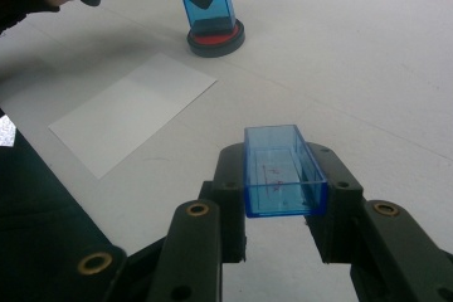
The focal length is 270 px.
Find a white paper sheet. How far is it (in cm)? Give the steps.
Position in the image: (110, 125)
Edges: (73, 153), (180, 64)
Span in the image = √((180 − 73)² + (153 − 64)²) = 139 px
Physical span ≈ 14.3 cm
Distance from the camera = focal length × physical span / span in the image = 270 × 14.3 / 139 = 27.8 cm
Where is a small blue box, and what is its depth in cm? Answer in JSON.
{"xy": [273, 189], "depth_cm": 7.9}
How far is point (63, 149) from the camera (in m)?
0.259
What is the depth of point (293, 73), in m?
0.277
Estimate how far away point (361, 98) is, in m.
0.245
